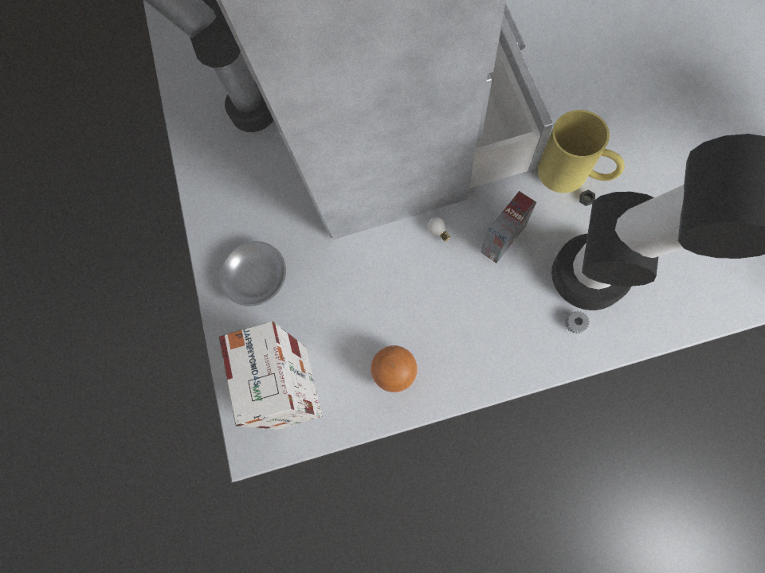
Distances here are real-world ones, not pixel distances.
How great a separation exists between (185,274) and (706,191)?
1.516 meters

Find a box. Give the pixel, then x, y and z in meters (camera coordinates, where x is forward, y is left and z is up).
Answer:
(268, 378), at (0.564, 0.122, -0.099)

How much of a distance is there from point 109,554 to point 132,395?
432mm

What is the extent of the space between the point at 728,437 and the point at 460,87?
1.361m

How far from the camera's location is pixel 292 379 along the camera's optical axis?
59.9 cm

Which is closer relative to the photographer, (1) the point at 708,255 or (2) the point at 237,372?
(1) the point at 708,255

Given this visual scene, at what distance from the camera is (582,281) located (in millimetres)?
696

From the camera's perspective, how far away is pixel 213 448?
59.44 inches

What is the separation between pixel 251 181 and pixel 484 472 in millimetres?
1024

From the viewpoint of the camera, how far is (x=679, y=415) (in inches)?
56.34

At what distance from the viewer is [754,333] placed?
1.475 m

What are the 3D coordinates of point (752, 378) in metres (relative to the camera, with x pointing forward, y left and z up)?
(1.442, -1.015, -0.252)

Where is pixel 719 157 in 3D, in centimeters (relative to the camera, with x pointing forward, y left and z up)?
(46.0, -29.5, 11.3)

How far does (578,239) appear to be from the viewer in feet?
2.362

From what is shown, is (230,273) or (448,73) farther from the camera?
(230,273)

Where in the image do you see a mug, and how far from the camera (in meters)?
(578, 142), 0.763 meters

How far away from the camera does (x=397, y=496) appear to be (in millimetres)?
1433

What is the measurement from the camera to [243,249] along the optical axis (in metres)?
0.777
